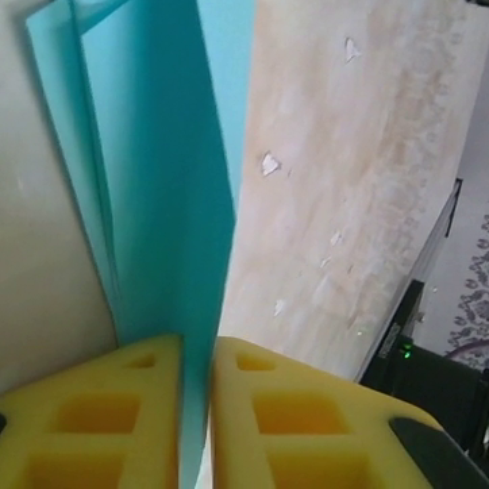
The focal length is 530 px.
Compared with the jaws, the white fleck at (270, 165) is off to the right.
In the plane normal to the approach direction, the tool must move to align with the paper at (141, 43) by 0.8 centimeters to the left and 5.6 centimeters up.
The forward distance from the fingertips along the gripper's axis to the white fleck at (270, 165) is 4.4 centimeters.
In the camera picture, the jaws need to travel toward the white fleck at (270, 165) by going up.
